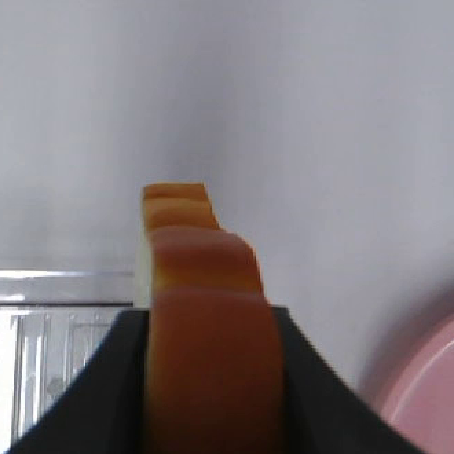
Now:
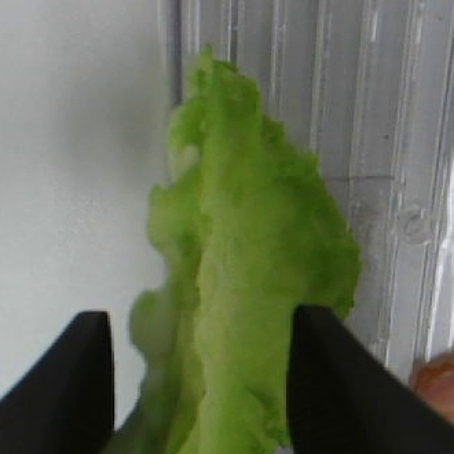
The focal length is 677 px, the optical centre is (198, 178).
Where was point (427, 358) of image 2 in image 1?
out of view
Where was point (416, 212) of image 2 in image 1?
out of view
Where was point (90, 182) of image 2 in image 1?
out of view
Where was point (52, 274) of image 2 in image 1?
out of view
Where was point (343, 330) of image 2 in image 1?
on the gripper
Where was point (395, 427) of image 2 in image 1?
on the gripper
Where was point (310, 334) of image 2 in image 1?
on the gripper
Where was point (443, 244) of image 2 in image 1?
out of view
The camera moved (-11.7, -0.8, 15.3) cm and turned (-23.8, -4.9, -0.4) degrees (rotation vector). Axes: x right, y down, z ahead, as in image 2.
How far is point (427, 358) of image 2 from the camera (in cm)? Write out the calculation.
Match in image 1: out of view, so can't triangulate
Estimated depth ≈ 19.6 cm
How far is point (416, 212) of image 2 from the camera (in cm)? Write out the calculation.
Match in image 1: out of view, so can't triangulate
Estimated depth ≈ 18.3 cm
